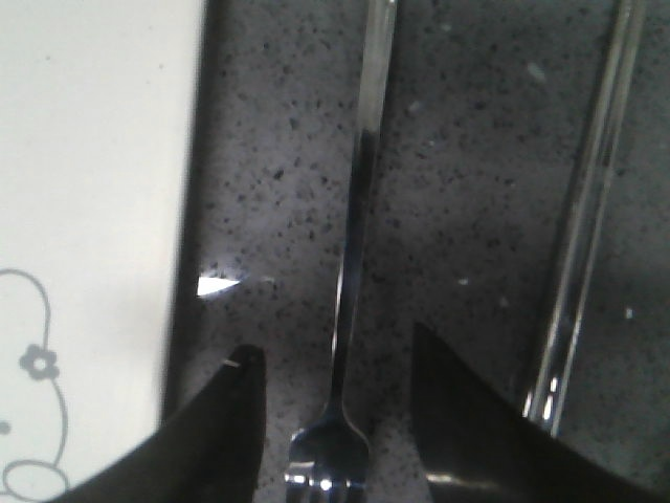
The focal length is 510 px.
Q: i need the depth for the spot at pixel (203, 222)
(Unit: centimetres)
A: Estimated at 15.8 cm.
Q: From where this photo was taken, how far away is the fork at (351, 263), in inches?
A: 6.3 in from the camera.
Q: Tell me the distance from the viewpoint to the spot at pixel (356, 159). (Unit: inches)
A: 6.2 in from the camera.
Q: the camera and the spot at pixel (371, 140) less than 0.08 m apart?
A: No
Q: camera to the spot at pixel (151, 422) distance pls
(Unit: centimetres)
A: Somewhere near 15.8 cm.
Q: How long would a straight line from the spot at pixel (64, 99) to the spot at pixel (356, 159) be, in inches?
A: Looks like 3.5 in.
